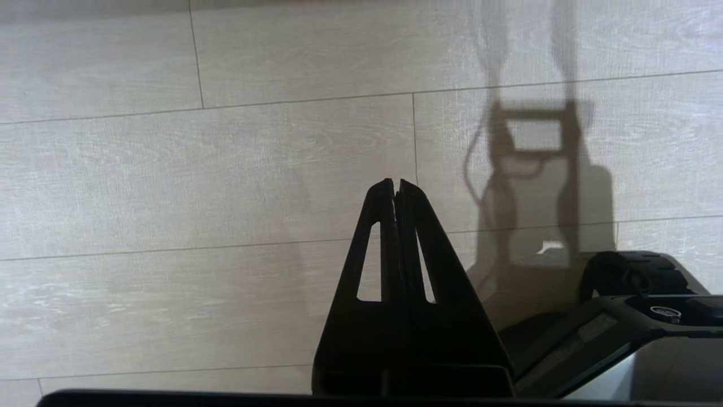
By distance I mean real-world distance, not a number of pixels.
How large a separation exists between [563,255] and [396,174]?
0.272 m

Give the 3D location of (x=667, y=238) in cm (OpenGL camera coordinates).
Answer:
(43.5, -4.8, -52.1)

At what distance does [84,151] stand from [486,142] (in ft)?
1.856

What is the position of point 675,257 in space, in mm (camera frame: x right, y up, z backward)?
(452, -75, -527)

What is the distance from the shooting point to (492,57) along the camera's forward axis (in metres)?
0.483

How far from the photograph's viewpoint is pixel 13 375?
58.3cm

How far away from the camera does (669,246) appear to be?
523 millimetres

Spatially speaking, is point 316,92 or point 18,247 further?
point 18,247

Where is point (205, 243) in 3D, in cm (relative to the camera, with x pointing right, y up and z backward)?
(-23.1, -5.5, -53.7)

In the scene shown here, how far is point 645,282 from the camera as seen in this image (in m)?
0.413

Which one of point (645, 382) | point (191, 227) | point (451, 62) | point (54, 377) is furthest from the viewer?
point (54, 377)

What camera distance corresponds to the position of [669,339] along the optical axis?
28.4 cm

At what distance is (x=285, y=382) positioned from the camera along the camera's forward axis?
0.573 metres

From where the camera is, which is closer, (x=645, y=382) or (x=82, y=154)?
(x=645, y=382)

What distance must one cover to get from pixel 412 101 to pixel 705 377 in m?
0.403

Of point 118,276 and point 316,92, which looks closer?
point 316,92

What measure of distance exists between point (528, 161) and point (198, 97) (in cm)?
46.3

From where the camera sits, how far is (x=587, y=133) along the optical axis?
498 mm

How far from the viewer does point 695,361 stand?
0.946 ft

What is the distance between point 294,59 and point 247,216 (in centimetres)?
22.7

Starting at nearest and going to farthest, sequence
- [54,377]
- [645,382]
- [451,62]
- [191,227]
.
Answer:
1. [645,382]
2. [451,62]
3. [191,227]
4. [54,377]

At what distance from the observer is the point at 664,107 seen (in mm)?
489

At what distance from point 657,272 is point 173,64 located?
65.9cm
